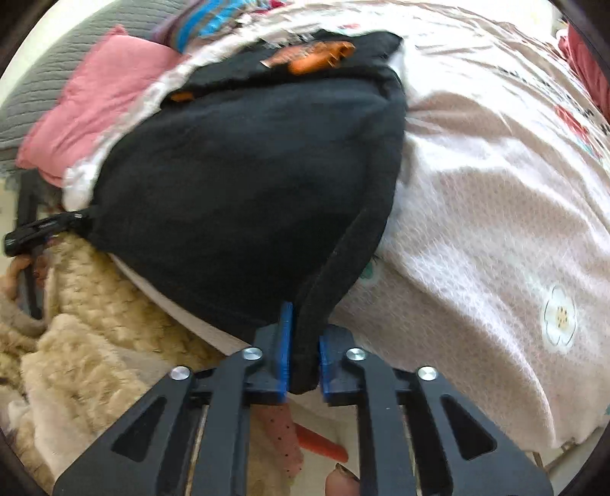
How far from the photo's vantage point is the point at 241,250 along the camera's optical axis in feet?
0.461

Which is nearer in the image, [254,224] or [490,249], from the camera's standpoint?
[490,249]

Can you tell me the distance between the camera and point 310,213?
13.0 cm

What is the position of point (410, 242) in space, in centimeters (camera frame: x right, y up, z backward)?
(5.4, 0.5, -10.9)

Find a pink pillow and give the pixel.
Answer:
[103, 99]

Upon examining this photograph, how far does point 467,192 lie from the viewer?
0.104 metres

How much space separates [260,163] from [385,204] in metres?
0.091

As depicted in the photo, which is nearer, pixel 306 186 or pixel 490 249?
pixel 490 249

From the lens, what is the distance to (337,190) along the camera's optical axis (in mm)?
129

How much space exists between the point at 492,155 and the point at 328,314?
0.516 feet

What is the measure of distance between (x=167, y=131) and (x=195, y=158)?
107 millimetres

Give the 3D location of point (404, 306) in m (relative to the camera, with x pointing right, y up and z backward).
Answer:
(0.050, -0.027, -0.105)

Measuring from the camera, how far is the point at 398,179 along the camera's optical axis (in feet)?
0.404

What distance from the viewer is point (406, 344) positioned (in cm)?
10.0

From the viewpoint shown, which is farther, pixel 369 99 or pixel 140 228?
pixel 140 228

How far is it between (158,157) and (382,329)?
27.4 cm

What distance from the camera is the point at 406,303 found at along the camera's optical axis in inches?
4.14

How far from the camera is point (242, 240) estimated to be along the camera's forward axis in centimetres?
14.1
